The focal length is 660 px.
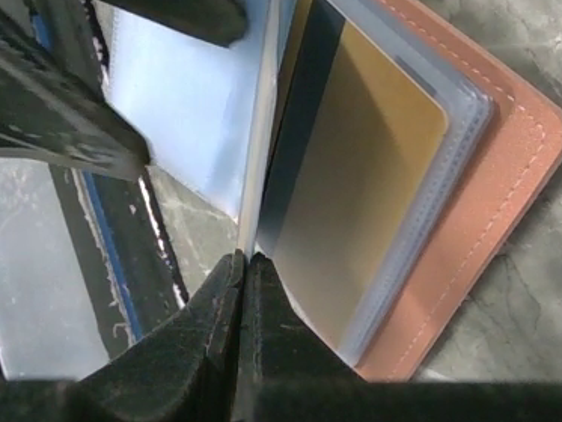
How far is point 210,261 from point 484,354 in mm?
126

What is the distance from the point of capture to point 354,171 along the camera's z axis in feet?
0.52

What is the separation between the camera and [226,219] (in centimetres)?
23.3

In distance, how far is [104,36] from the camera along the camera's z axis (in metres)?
0.29

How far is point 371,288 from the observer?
0.17 m

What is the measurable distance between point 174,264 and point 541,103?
0.19 metres

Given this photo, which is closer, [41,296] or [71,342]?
[71,342]

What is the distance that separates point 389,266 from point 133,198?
0.17 meters

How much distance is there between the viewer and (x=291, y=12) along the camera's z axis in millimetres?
162

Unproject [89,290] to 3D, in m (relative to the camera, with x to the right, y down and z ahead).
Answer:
(-0.110, 0.045, 0.375)

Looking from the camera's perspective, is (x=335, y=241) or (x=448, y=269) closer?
(x=448, y=269)

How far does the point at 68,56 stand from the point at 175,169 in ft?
0.46

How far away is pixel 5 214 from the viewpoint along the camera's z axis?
1.728 ft

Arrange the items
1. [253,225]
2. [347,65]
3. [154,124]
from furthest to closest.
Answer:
1. [154,124]
2. [253,225]
3. [347,65]

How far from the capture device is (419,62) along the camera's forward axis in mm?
135

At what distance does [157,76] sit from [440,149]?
111 millimetres

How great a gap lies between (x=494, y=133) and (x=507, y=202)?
1.4cm

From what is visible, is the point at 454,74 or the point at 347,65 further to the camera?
the point at 347,65

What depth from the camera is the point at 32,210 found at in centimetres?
44.6

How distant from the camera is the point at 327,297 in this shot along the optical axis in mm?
179

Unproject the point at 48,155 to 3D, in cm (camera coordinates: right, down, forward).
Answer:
(-5.4, -1.3, 15.0)

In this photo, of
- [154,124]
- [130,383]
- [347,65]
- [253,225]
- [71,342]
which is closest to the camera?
[130,383]

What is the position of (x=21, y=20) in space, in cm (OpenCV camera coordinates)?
(-14.1, -10.4, 34.9)
